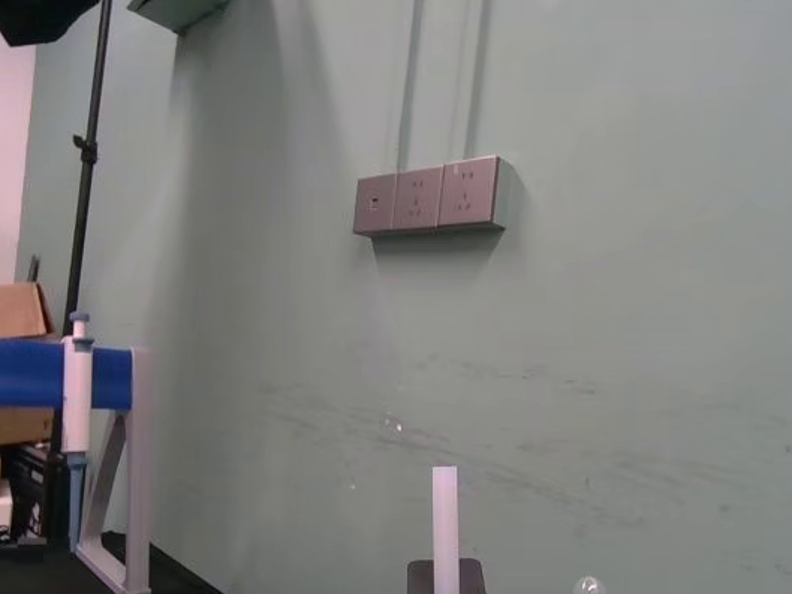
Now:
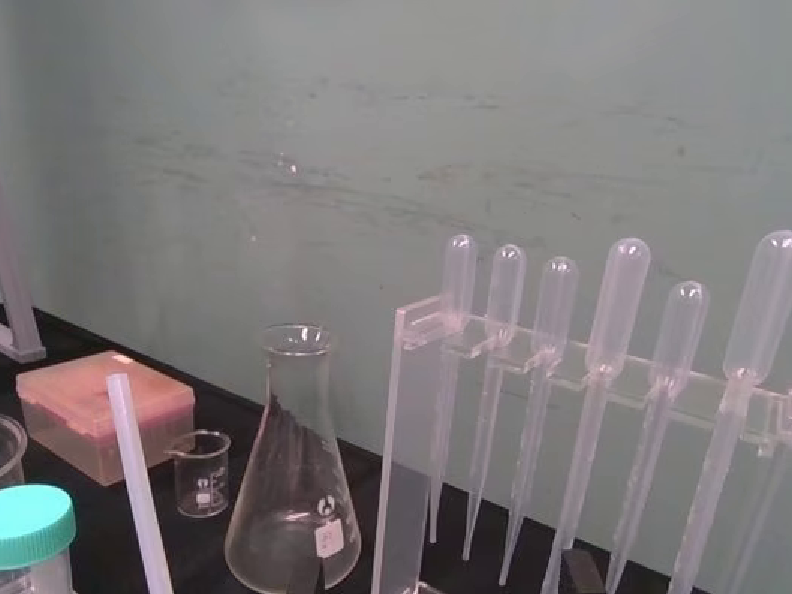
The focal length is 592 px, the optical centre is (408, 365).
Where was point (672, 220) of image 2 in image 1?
[787, 516]
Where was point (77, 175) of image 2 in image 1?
[203, 413]
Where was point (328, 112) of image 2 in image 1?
[436, 383]
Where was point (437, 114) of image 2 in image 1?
[539, 393]
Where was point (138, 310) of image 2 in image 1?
[232, 542]
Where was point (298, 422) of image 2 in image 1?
out of view
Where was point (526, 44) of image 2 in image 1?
[623, 341]
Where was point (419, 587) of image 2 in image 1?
out of view
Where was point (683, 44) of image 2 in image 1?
[777, 352]
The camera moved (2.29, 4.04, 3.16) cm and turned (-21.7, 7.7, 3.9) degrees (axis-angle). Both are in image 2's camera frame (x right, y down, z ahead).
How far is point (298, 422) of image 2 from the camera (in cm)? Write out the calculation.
In image 1: out of view, so can't triangulate
Depth by eye ≈ 32.5 cm
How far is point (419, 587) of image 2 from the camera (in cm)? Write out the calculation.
In image 1: out of view, so can't triangulate
Depth by eye ≈ 35.5 cm
